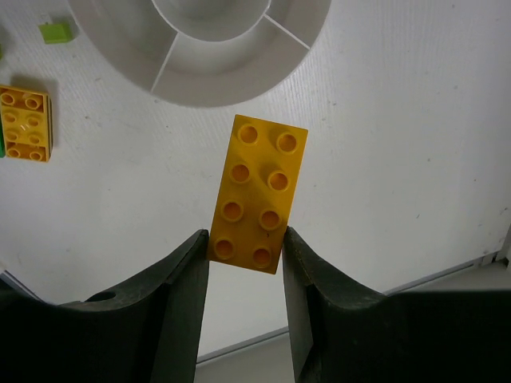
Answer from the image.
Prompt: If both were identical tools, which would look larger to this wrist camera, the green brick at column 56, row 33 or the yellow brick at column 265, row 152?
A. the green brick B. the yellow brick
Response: B.

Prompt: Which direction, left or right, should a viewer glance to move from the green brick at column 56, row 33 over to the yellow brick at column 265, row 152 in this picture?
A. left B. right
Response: B.

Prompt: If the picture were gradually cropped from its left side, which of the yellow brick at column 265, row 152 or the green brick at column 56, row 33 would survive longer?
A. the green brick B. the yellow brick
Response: B.

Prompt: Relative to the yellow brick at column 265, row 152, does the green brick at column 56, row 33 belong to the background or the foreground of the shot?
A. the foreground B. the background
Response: B.

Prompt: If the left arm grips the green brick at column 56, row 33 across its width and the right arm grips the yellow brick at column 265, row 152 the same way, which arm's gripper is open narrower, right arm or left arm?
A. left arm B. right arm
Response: A.

